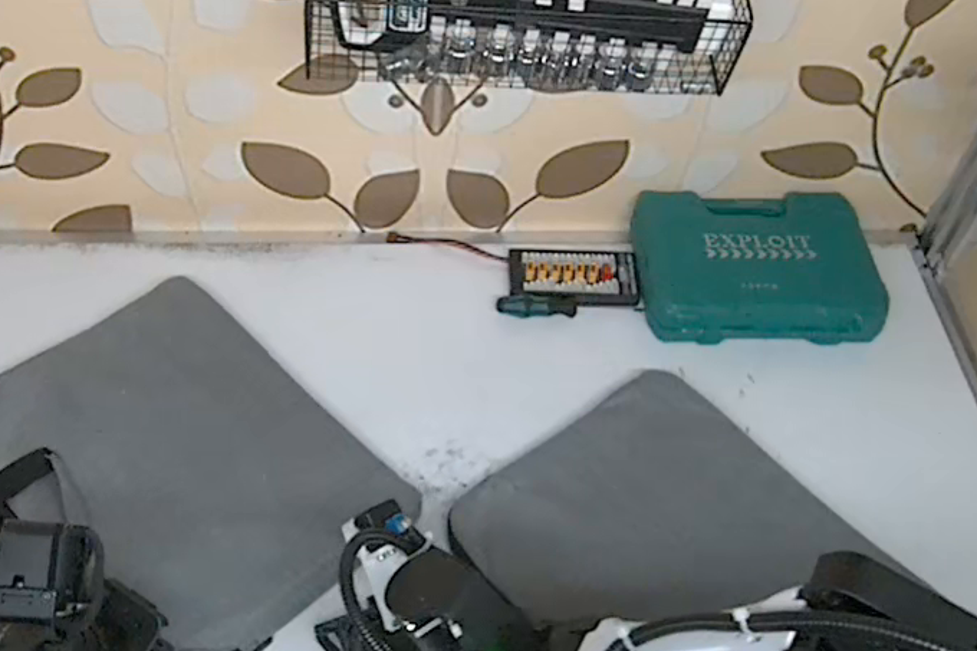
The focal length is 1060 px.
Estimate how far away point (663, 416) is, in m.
1.060
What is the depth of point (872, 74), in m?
1.098
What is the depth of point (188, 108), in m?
1.134
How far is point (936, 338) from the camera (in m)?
1.144
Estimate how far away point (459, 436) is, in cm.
105.9
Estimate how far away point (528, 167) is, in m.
1.200
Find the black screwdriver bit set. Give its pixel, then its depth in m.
(542, 282), 1.174 m
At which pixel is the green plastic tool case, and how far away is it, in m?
(802, 269), 1.143 m
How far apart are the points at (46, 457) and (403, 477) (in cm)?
33.6
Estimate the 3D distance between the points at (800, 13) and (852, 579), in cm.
71.1
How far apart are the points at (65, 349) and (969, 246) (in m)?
1.033
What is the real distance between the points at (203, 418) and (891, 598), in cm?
67.1
